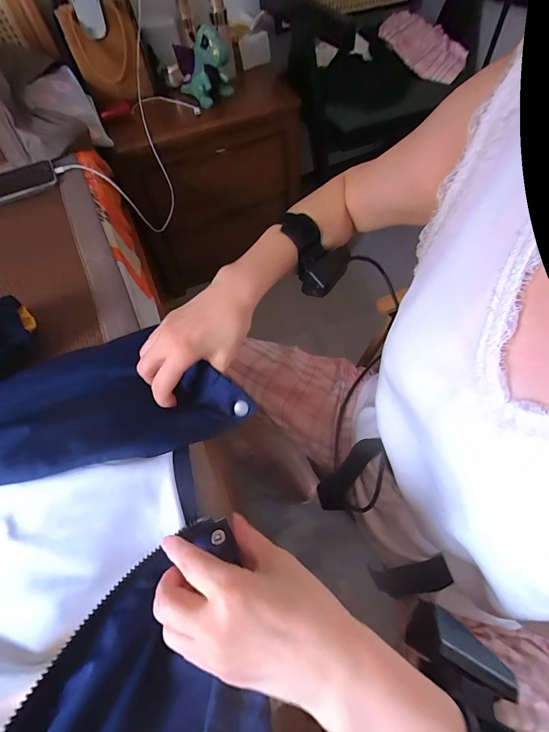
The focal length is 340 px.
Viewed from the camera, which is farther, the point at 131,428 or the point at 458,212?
the point at 131,428

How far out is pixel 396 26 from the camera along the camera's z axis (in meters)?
0.891

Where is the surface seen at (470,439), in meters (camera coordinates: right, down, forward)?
(0.138, 0.051, 0.238)

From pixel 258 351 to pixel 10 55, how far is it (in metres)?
0.845

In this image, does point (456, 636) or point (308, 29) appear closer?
point (456, 636)

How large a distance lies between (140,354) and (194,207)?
697mm

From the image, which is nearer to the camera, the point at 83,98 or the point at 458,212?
the point at 458,212

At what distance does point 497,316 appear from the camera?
0.202m

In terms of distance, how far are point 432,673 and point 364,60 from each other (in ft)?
4.078

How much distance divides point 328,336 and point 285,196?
80.2 centimetres

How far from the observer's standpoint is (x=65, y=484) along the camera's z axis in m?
0.288

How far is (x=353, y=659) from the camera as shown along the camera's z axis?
209 mm

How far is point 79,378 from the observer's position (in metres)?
0.363

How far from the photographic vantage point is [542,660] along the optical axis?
36.1cm

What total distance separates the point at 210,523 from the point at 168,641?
0.077 metres

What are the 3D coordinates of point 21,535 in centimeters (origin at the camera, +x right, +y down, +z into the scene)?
(-19.3, 12.9, 26.7)

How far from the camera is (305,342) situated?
64.88 inches

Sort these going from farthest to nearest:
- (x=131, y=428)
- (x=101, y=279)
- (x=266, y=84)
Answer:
(x=266, y=84) → (x=101, y=279) → (x=131, y=428)

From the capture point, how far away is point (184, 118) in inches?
31.24

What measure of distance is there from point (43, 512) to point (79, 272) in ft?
1.085

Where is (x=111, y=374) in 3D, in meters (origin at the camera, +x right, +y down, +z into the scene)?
(-0.179, 0.008, 0.374)

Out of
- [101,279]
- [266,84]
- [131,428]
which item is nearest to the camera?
[131,428]

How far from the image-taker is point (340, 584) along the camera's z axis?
26.71 inches
